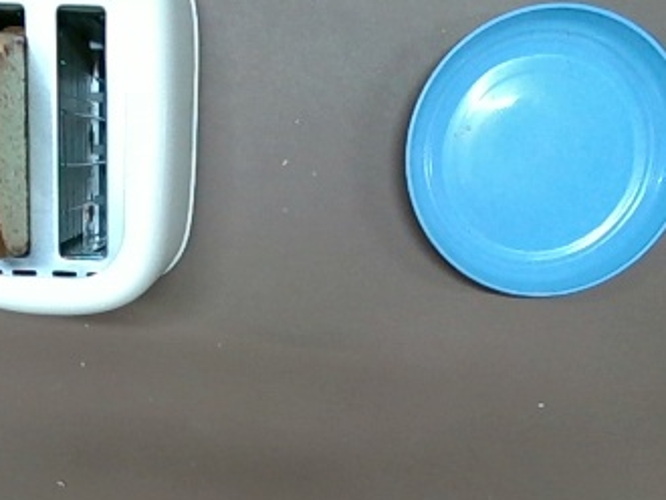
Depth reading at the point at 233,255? approx. 57.3 cm
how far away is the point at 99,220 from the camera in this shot approx. 45.7 cm
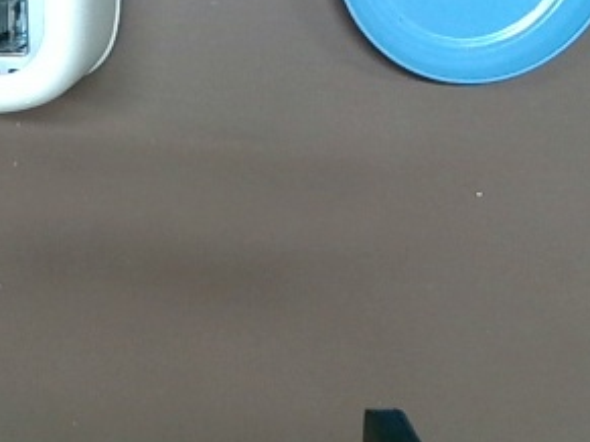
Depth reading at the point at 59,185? approx. 57.9 cm
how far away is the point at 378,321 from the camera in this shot approx. 64.6 cm
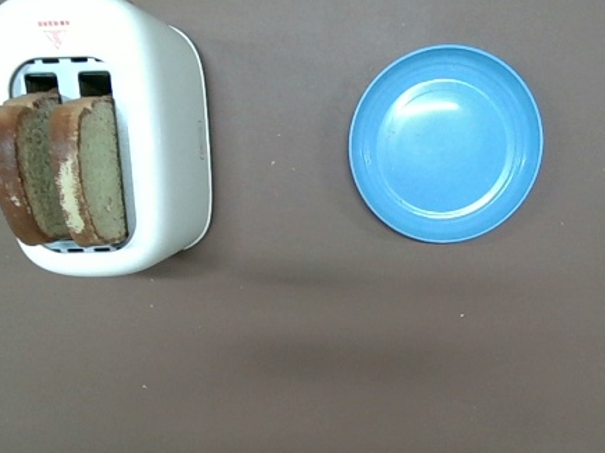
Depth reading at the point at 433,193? approx. 56.8 cm
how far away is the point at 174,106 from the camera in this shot approx. 46.9 cm
